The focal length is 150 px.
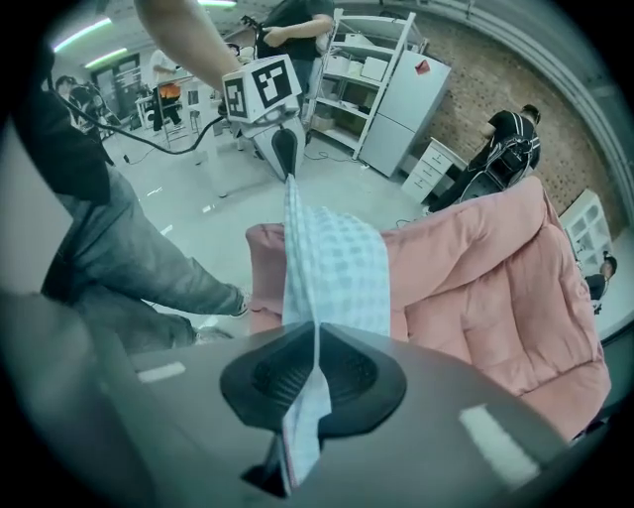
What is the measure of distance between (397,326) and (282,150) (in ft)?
1.50

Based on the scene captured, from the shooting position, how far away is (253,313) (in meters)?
0.26

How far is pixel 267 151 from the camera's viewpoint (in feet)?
0.66

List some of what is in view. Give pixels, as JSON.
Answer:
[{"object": "checked garment", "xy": [332, 263]}]

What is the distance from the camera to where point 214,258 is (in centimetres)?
73.9

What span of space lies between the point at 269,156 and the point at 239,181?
3.822 ft

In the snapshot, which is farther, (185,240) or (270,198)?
(270,198)

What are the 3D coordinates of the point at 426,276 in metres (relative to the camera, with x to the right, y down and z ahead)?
(0.198, 0.052, 0.243)

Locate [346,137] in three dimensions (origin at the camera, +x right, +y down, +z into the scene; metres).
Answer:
(0.362, -1.609, 1.843)

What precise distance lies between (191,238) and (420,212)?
214.8 centimetres

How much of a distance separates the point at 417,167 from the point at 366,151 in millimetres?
677

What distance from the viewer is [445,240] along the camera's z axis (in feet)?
0.76

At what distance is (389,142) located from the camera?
1445 millimetres

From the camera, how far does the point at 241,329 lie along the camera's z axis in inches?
24.31

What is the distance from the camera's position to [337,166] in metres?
1.60

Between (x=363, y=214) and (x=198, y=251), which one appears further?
(x=363, y=214)

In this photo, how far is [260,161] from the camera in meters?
1.31

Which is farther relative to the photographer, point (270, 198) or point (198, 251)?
point (270, 198)
